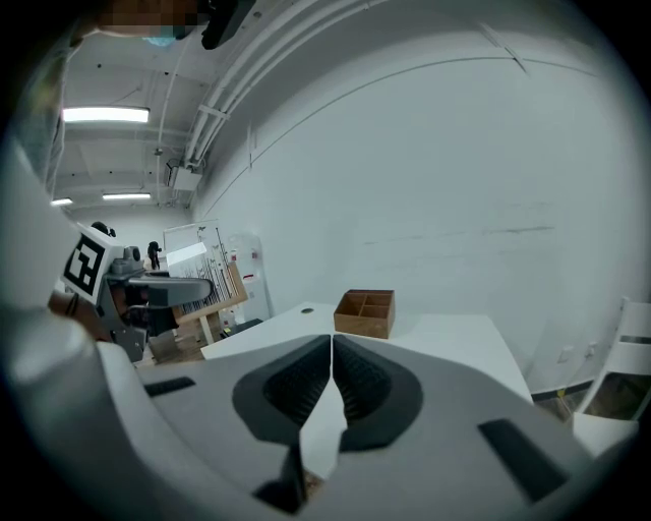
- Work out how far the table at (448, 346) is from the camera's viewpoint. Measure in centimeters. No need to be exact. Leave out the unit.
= 33
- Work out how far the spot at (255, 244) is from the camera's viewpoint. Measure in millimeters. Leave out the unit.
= 1461
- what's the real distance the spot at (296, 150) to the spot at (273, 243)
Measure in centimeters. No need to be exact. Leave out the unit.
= 81
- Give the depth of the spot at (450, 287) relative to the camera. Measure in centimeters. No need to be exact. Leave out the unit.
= 61
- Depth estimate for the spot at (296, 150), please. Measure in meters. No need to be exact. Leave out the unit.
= 1.05
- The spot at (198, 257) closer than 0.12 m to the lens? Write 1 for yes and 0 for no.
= 0
